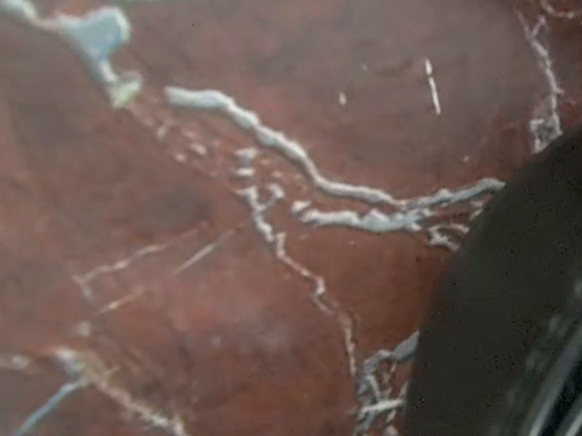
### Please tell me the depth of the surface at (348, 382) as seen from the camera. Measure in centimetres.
roughly 10.6 centimetres

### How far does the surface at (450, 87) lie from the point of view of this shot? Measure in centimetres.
roughly 9.9 centimetres

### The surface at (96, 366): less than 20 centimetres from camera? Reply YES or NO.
YES

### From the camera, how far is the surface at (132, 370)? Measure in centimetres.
roughly 10.0 centimetres

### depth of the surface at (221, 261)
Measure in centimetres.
roughly 9.9 centimetres

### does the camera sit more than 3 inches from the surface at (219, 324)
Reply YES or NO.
YES

